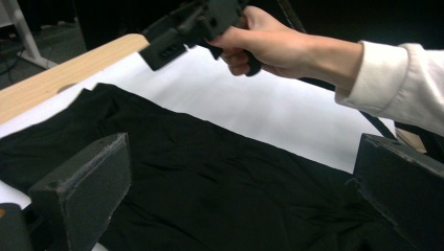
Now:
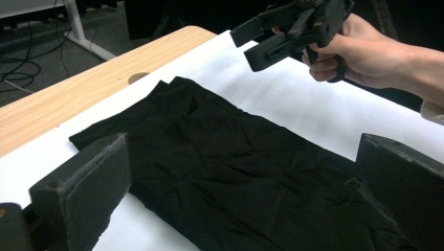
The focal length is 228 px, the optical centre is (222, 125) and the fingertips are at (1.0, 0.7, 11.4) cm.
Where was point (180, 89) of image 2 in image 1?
[101, 94]
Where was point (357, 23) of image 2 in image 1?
[260, 16]
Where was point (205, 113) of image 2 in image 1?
[125, 115]
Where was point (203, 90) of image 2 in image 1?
[126, 93]
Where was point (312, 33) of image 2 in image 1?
[200, 28]
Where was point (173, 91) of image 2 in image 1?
[94, 97]
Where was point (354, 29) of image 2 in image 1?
[258, 22]
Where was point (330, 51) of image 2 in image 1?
[229, 45]
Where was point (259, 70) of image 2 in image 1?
[157, 69]
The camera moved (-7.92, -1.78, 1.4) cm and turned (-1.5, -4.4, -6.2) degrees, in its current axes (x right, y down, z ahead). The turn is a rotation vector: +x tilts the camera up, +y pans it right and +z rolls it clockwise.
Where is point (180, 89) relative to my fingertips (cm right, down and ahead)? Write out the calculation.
Same point in image 1: (101, 94)
Lens distortion: small
Corrected for the turn = (101, 94) rotated by (1.5, 4.4, 6.2) degrees = (126, 78)
Shift in x = 126 − 180 = -54 px
Pixels from centre = 126 − 222 = -96 px
Depth = (focal length × move right − pixels from centre × move ahead) ÷ shift = (228 × (-7.92) − (-96) × 1.4) ÷ (-54) = (-1805.76 − (-134.4)) ÷ (-54) = -1671.36 ÷ (-54) = 31.0 cm
Right of the camera = (x − centre x) × depth ÷ focal length = (180 − 222) × 31.0 ÷ 228 = -5.7 cm
Down from the camera = (y − centre y) × depth ÷ focal length = (89 − 125) × 31.0 ÷ 228 = -4.9 cm
From the fingertips = (right, down, depth) − fingertips = (-5.7, -4.9, 31.0) − (1.0, 0.7, 11.4) = (-6.7, -5.6, 19.6) cm
Between the fingers? no
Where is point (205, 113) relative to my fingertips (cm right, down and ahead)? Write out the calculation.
Same point in image 1: (125, 115)
Lens distortion: small
Corrected for the turn = (125, 115) rotated by (1.5, 4.4, 6.2) degrees = (147, 100)
Shift in x = 147 − 205 = -58 px
Pixels from centre = 147 − 222 = -75 px
Depth = (focal length × move right − pixels from centre × move ahead) ÷ shift = (228 × (-7.92) − (-75) × 1.4) ÷ (-58) = (-1805.76 − (-105)) ÷ (-58) = -1700.76 ÷ (-58) = 29.3 cm
Right of the camera = (x − centre x) × depth ÷ focal length = (205 − 222) × 29.3 ÷ 228 = -2.2 cm
Down from the camera = (y − centre y) × depth ÷ focal length = (113 − 125) × 29.3 ÷ 228 = -1.5 cm
From the fingertips = (right, down, depth) − fingertips = (-2.2, -1.5, 29.3) − (1.0, 0.7, 11.4) = (-3.2, -2.2, 17.9) cm
Between the fingers? no
